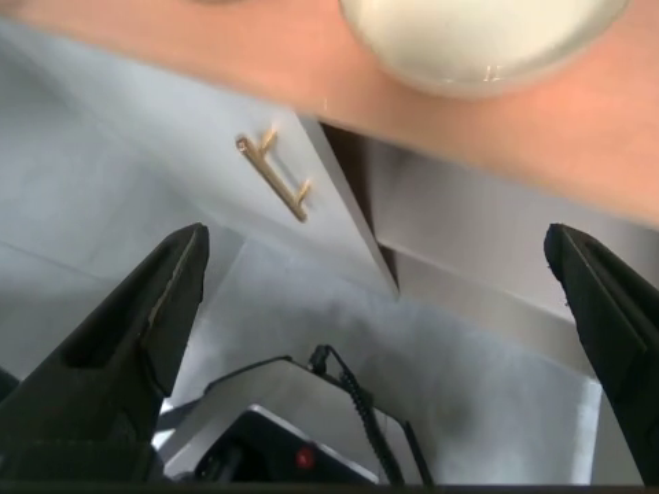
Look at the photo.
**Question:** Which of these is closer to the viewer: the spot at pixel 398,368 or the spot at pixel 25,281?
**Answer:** The spot at pixel 25,281

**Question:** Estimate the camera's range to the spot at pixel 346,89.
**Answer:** 10.1 inches

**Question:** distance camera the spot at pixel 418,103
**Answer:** 9.5 inches

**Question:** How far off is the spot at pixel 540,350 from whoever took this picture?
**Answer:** 32.6 inches

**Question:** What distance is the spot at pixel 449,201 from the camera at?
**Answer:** 23.7 inches

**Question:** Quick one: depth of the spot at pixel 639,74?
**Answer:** 8.6 inches

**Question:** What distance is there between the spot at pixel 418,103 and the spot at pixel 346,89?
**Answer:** 1.7 inches

